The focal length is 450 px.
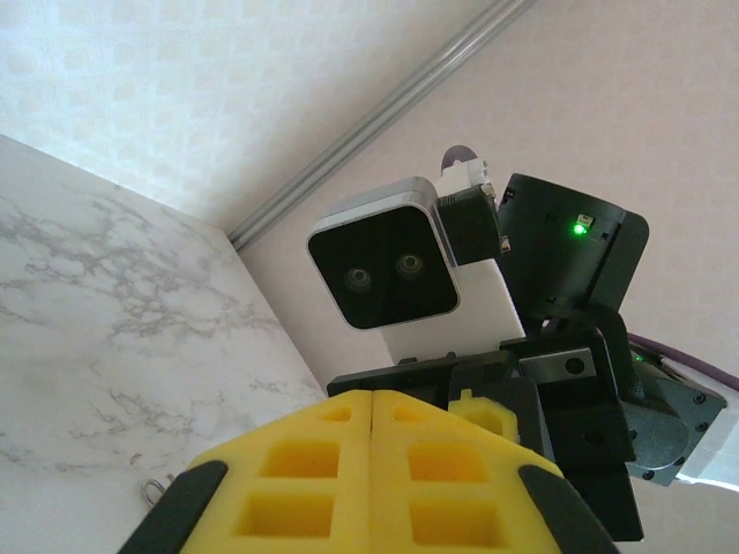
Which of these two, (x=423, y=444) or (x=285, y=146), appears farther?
(x=285, y=146)

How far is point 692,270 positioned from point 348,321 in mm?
720

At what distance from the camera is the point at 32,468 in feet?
0.94

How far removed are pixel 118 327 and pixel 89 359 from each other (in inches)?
2.45

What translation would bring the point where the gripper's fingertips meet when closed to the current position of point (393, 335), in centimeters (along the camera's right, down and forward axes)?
(0.9, -0.7, 7.8)

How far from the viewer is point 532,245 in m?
0.21

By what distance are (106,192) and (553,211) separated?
0.59 metres

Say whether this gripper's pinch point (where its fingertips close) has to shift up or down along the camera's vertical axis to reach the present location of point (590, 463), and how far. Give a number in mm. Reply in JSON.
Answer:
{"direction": "down", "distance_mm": 32}

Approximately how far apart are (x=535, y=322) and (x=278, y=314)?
690 mm

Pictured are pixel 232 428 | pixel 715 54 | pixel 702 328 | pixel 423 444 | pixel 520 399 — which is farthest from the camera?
pixel 715 54

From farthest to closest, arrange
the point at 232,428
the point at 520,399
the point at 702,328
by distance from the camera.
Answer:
the point at 702,328 > the point at 232,428 > the point at 520,399

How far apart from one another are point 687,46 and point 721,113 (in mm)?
127

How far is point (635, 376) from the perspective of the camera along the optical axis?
22.1cm

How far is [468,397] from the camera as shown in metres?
0.13

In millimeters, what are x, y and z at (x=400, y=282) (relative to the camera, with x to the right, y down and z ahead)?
(10, 2, 146)

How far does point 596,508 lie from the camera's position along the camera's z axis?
14.5 cm

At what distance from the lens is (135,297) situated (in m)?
0.50

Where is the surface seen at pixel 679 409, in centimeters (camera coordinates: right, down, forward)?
(15.7, 6.8, 22.5)

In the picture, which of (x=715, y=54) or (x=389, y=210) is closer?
(x=389, y=210)

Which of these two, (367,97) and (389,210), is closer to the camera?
(389,210)

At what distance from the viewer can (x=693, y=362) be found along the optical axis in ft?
0.90

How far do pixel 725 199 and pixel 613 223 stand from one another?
2.115ft

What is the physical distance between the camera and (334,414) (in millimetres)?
81

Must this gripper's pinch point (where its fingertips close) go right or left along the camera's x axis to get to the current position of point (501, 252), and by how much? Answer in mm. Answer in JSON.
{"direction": "right", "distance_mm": 42}

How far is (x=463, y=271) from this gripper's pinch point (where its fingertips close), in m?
0.07

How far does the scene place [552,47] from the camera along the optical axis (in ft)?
2.60

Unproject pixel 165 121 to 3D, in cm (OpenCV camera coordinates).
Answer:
(-26.9, -20.4, 59.8)
